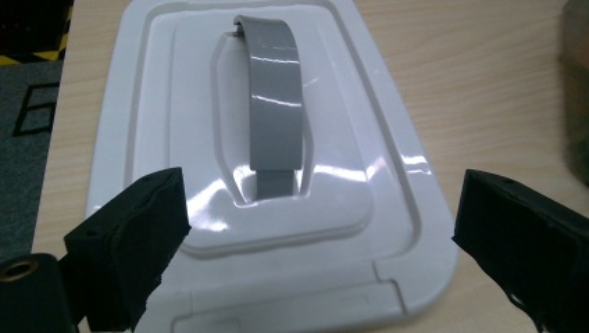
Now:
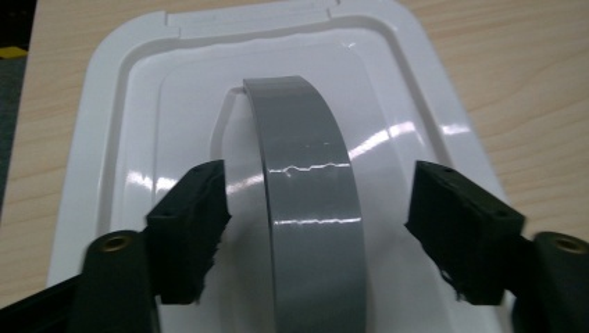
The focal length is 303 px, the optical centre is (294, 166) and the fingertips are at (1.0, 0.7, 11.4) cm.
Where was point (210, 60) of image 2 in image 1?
[210, 16]
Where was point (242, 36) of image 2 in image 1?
[233, 3]
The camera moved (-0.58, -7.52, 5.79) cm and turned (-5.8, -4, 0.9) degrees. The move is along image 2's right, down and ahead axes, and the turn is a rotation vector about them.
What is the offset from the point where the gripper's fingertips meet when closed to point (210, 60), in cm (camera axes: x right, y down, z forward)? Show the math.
Same point in image 1: (210, 16)
Lens distortion: small
With the camera's turn undone = (210, 16) rotated by (5.8, 4, -0.9) degrees = (226, -20)
Parallax in y = -20 - 60 = -80 px
Pixels from centre = -20 - 166 = -186 px
Depth = (focal length · move down - pixels from centre · move ahead) / parallax = (303 · (-7.52) - (-186) · 5.79) / (-80) = (-2278.56 - (-1076.94)) / (-80) = -1201.62 / (-80) = 15.0 cm
Right of the camera = (x - centre x) · depth / focal length = (210 - 294) · 15.0 / 303 = -4.2 cm
Down from the camera = (y - centre y) · depth / focal length = (60 - 166) · 15.0 / 303 = -5.2 cm
Offset = (right, down, depth) - fingertips = (-4.2, -5.2, 15.0) - (1.0, 0.7, 11.4) = (-5.2, -5.9, 3.6) cm
If I closed now, would that point be between the fingertips? no
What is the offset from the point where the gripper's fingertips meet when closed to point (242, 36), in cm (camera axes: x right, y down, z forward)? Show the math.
Same point in image 1: (233, 3)
Lens distortion: small
With the camera's turn undone = (233, 3) rotated by (5.8, 4, -0.9) degrees = (249, -36)
Parallax in y = -36 - 36 = -72 px
Pixels from centre = -36 - 166 = -202 px
Depth = (focal length · move down - pixels from centre · move ahead) / parallax = (303 · (-7.52) - (-202) · 5.79) / (-72) = (-2278.56 - (-1169.58)) / (-72) = -1108.98 / (-72) = 15.4 cm
Right of the camera = (x - centre x) · depth / focal length = (242 - 294) · 15.4 / 303 = -2.6 cm
Down from the camera = (y - centre y) · depth / focal length = (36 - 166) · 15.4 / 303 = -6.6 cm
Offset = (right, down, depth) - fingertips = (-2.6, -6.6, 15.4) - (1.0, 0.7, 11.4) = (-3.6, -7.3, 4.0) cm
If I closed now, would that point be between the fingertips? no
